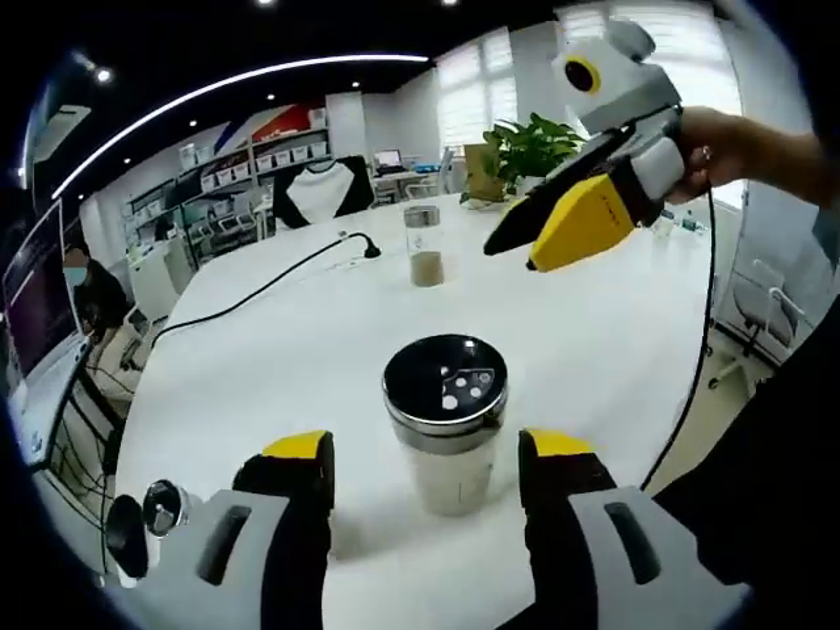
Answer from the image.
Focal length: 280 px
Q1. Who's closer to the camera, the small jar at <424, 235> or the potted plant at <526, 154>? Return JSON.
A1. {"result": "small jar"}

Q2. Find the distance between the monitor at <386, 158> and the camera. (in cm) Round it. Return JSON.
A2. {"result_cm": 303}

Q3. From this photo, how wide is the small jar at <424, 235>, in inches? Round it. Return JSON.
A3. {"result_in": 2}

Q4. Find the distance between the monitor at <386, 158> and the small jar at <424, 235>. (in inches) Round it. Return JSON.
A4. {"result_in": 127}

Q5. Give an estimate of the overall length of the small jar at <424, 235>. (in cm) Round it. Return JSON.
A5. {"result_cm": 13}

